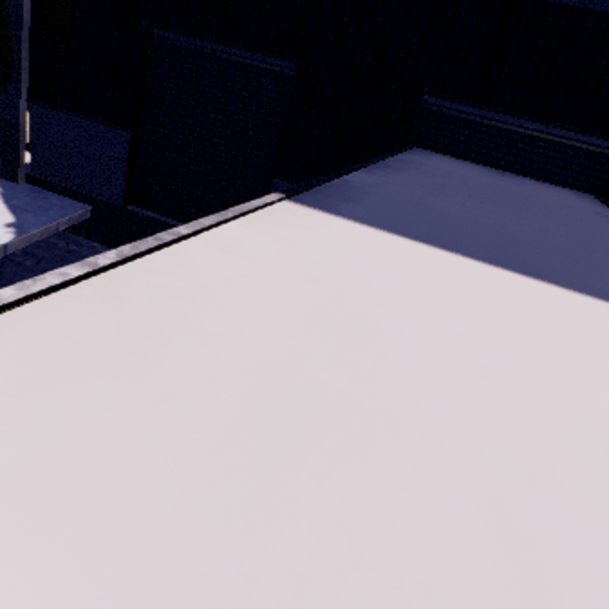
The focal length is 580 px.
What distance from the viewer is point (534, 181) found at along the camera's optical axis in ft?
28.1

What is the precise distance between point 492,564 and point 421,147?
30.2ft

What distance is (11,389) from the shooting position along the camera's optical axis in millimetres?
998

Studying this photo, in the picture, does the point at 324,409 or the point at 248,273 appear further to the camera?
the point at 248,273

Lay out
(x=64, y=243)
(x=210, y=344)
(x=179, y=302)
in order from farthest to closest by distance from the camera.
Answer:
1. (x=64, y=243)
2. (x=179, y=302)
3. (x=210, y=344)

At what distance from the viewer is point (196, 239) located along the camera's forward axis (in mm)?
2062

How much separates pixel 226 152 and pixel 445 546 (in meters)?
10.2

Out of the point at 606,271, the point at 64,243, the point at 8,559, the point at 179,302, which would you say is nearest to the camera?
the point at 8,559

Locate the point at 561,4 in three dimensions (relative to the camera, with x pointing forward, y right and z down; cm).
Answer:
(809, 346, -412)

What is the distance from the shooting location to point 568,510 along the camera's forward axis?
1161 millimetres

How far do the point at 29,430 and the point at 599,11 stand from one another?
9.31 metres

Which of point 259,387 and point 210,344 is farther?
point 210,344

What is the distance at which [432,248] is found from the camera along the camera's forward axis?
291cm

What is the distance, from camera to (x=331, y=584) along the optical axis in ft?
2.71

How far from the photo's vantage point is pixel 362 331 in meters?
1.69

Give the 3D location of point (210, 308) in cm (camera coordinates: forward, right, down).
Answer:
(155, -26, 1)

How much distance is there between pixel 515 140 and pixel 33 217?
27.9 ft

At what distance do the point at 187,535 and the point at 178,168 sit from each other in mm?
10798

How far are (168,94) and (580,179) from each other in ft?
23.3

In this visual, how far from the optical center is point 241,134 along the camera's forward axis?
1031 cm

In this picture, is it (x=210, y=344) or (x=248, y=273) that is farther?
(x=248, y=273)

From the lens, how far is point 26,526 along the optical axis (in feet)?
2.47

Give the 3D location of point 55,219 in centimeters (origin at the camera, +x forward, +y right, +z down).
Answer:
(1061, -481, -164)
